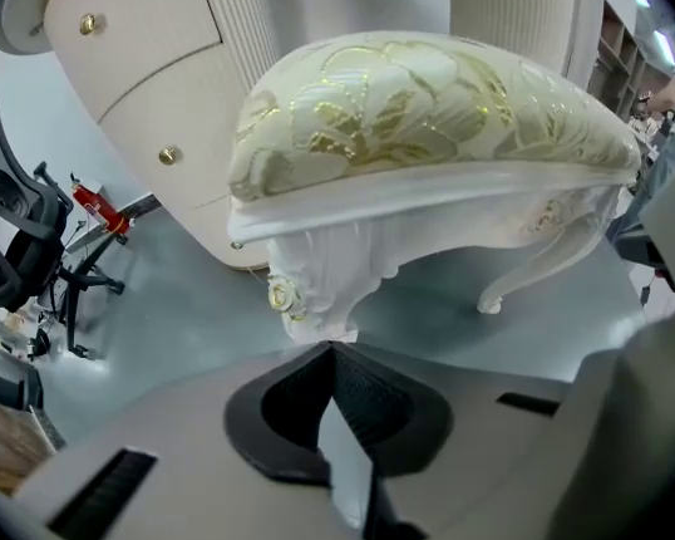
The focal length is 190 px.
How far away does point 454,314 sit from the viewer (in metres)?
0.400

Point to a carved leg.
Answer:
(314, 289)

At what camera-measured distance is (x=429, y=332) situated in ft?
1.302

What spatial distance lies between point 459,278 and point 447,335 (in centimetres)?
14.2

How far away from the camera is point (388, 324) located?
41.5 cm

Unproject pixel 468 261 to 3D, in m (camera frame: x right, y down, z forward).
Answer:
(0.333, -0.015, 0.432)

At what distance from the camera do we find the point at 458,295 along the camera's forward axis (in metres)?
0.412

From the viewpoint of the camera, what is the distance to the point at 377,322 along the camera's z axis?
42.0 centimetres

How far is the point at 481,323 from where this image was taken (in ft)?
1.262

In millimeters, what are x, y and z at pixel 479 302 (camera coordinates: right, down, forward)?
(325, 79, 380)

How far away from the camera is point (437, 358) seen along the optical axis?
37.7cm

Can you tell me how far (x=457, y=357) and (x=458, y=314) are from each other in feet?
0.314

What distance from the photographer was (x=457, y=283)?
1.381ft

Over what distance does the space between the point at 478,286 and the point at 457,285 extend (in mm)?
58

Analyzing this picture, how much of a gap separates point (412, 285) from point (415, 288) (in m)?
0.011

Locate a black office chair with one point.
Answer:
(0,234)
